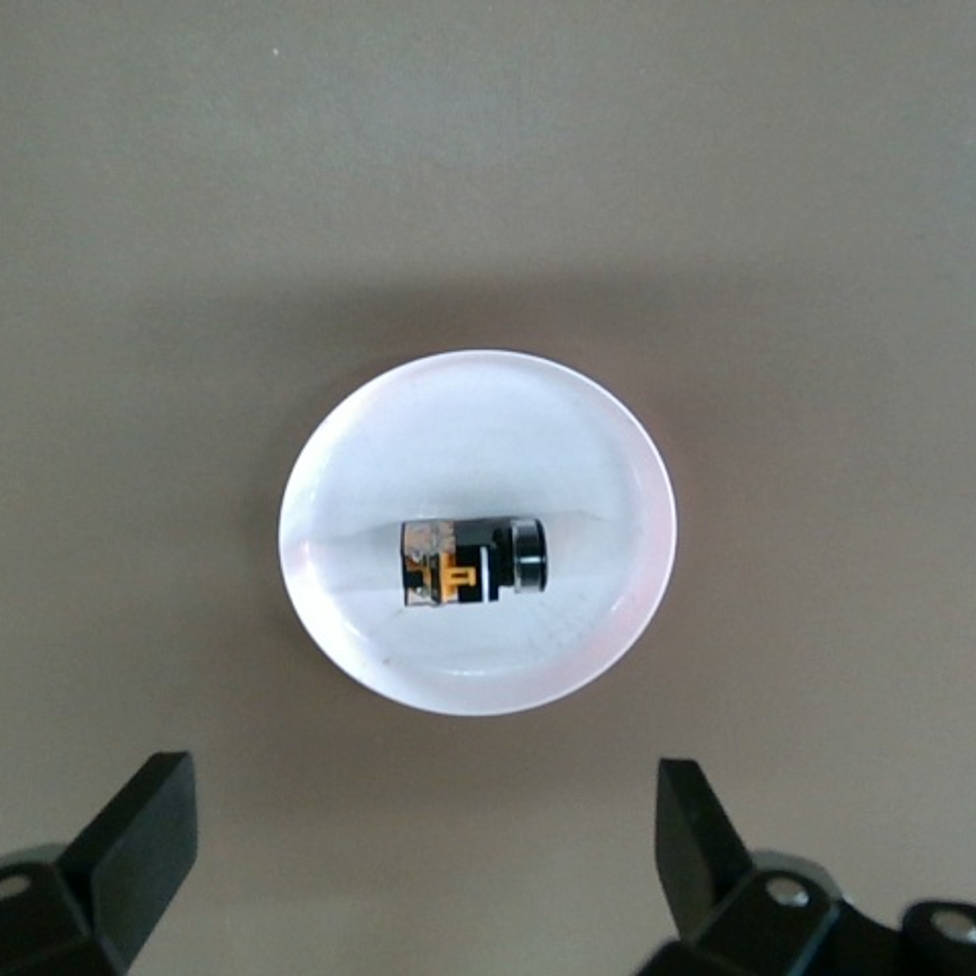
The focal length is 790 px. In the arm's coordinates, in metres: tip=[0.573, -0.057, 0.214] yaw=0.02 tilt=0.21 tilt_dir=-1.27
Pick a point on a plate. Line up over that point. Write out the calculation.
Plate: pixel (476, 432)
Spot straight below the gripper: (429, 475)
Gap right in the image ≈ 0.022 m
Gap up in the image ≈ 0.020 m
Image right, in the arm's axes = (cos(yaw), sin(yaw)) = (cos(0.02), sin(0.02)) = (1.000, 0.020)
Image up, in the arm's axes = (-sin(yaw), cos(yaw)) = (-0.020, 1.000)
Move = gap right * image right + gap up * image up = 0.022 * (1.000, 0.020) + 0.020 * (-0.020, 1.000) = (0.022, 0.020) m
New position = tip + move = (0.573, -0.057) + (0.022, 0.020) = (0.595, -0.037) m
Distance to move = sqrt(0.022^2 + 0.020^2) = 0.030 m
Lined up before moving (within 0.02 m)? 0.030 >= 0.02, so no
